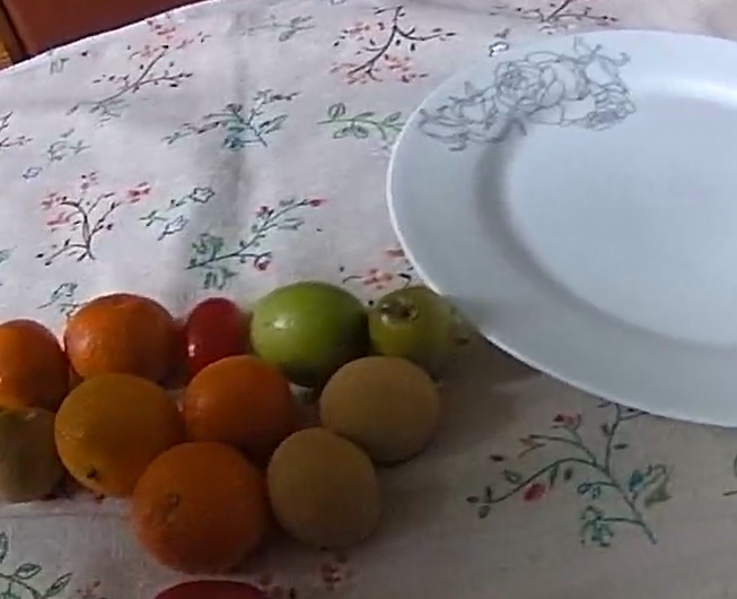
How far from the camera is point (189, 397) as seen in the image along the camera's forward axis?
213 mm

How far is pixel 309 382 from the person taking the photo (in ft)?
0.74

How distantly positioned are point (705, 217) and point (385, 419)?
0.14 meters

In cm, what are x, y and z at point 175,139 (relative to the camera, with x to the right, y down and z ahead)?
(-7.9, -6.9, 34.6)

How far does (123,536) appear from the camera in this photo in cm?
20.9

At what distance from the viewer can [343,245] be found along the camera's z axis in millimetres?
284

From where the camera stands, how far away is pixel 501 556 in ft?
0.63

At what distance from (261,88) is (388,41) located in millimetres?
61

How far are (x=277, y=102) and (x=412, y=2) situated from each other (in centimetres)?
9.0

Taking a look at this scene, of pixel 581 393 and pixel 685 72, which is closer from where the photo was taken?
pixel 581 393

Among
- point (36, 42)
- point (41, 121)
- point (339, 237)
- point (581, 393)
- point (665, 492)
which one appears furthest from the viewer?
point (36, 42)

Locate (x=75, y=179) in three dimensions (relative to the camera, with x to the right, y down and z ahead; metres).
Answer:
(-0.124, -0.055, 0.348)

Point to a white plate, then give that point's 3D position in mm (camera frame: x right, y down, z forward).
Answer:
(686, 226), at (104, -27, 260)

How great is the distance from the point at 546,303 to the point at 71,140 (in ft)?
0.79

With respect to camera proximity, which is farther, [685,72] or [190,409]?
[685,72]

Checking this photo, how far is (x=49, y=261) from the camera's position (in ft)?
1.01

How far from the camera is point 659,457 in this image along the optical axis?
203mm

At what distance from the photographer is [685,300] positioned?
0.774ft
